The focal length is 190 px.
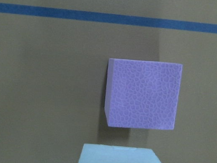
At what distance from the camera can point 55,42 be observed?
0.22 meters

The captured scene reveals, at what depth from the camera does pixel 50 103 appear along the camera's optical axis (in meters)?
0.23

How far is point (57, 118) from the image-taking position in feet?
0.75

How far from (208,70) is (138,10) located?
0.11 metres

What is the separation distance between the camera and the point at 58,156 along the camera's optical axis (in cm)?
23.7

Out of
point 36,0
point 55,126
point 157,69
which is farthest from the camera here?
point 55,126

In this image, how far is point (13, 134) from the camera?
8.97 inches

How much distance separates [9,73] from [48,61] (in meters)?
0.05

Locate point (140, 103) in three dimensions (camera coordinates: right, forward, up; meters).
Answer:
(0.028, 0.172, -0.020)

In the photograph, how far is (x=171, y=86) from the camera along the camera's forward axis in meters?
0.17

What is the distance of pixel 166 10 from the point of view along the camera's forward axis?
222 mm

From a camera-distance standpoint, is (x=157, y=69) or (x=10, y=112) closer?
(x=157, y=69)

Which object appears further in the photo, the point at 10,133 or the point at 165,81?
the point at 10,133

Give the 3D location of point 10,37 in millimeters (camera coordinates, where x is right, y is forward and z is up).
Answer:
(-108, 211, 48)

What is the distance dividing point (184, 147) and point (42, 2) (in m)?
0.24

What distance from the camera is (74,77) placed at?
0.22m

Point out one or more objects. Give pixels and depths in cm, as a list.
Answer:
- purple block (143, 93): 17.1 cm
